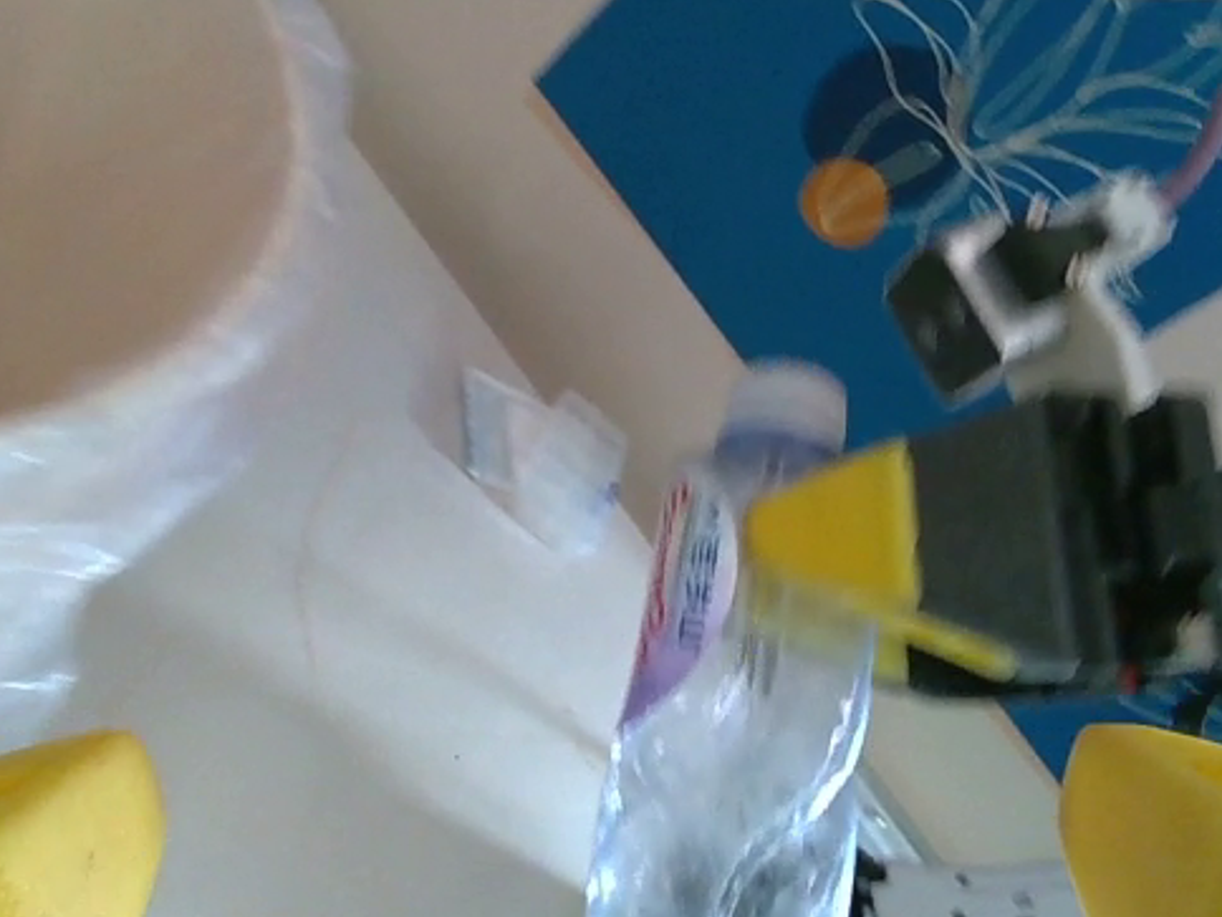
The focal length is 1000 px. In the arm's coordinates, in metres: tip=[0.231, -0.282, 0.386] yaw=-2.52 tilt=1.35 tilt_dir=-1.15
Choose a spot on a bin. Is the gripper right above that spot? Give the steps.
Bin: at (36, 185)
Going straight down, the gripper lands: below the picture
Gap right in the picture ≈ -0.089 m
Gap up in the picture ≈ 0.232 m
Picture right, in the arm's axes = (cos(yaw), sin(yaw)) = (cos(-2.52), sin(-2.52)) = (-0.813, -0.582)
Picture up, in the arm's axes = (-sin(yaw), cos(yaw)) = (0.582, -0.813)
Move = gap right × picture right + gap up × picture up = -0.089 × (-0.813, -0.582) + 0.232 × (0.582, -0.813) = (0.207, -0.137) m
Goal = tip + move = (0.231, -0.282) + (0.207, -0.137) = (0.438, -0.419) m
Distance to move = √(0.207² + (-0.137)²) = 0.248 m
Lined up (within 0.02 m)? 0.248 ≥ 0.02, so no
